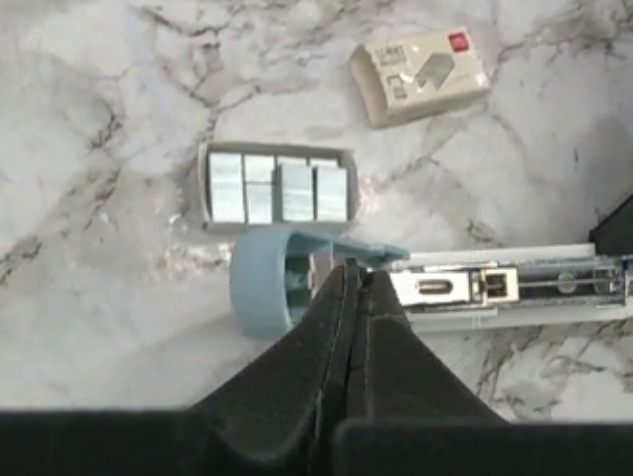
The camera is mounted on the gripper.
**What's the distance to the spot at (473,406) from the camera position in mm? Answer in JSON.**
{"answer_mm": 82}

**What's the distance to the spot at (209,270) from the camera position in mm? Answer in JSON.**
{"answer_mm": 269}

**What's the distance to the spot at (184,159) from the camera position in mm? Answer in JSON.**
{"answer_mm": 276}

